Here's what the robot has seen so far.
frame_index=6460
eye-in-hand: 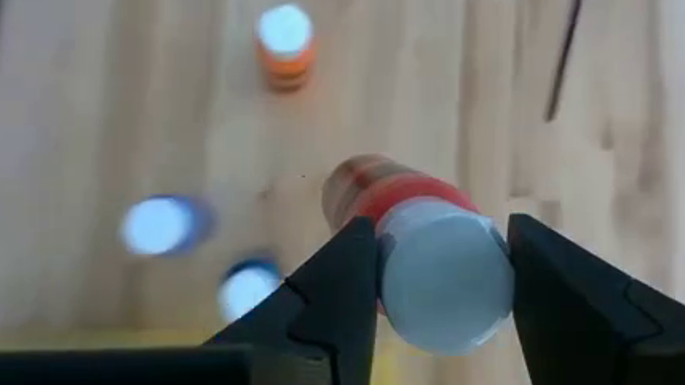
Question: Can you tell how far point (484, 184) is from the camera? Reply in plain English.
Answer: Looking through the camera, point (484, 184) is about 386mm away.

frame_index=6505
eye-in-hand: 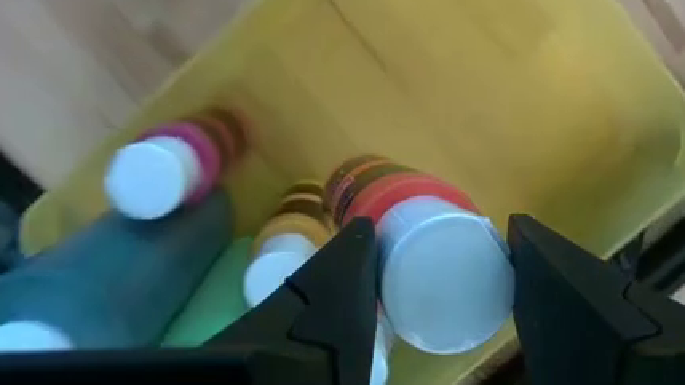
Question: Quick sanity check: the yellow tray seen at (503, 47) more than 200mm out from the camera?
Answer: Yep

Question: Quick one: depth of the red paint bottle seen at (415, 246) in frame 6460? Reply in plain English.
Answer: Relative to the camera, the red paint bottle seen at (415, 246) in frame 6460 sits at a depth of 95mm.

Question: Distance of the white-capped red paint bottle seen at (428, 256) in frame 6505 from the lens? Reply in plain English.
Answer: In camera coordinates, the white-capped red paint bottle seen at (428, 256) in frame 6505 has a depth of 95mm.

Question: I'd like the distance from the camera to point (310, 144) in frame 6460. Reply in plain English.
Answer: The distance between the lens and point (310, 144) in frame 6460 is 376mm.

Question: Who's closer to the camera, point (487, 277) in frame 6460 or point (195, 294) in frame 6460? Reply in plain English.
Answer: Comparing point (487, 277) in frame 6460 with point (195, 294) in frame 6460, the nearer to the camera is point (487, 277) in frame 6460.

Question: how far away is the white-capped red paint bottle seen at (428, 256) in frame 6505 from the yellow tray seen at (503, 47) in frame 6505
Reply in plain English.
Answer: The vector from the yellow tray seen at (503, 47) in frame 6505 to the white-capped red paint bottle seen at (428, 256) in frame 6505 has a length of 204mm.

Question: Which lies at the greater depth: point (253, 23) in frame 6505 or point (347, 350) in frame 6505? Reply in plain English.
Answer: Checking point (253, 23) in frame 6505 against point (347, 350) in frame 6505, the farther from the camera turns out to be point (253, 23) in frame 6505.

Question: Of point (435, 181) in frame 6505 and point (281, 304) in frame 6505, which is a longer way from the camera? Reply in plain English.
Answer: From the camera's viewpoint, the farther of point (435, 181) in frame 6505 and point (281, 304) in frame 6505 is point (435, 181) in frame 6505.

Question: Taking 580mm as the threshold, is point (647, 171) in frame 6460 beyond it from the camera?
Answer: Nope

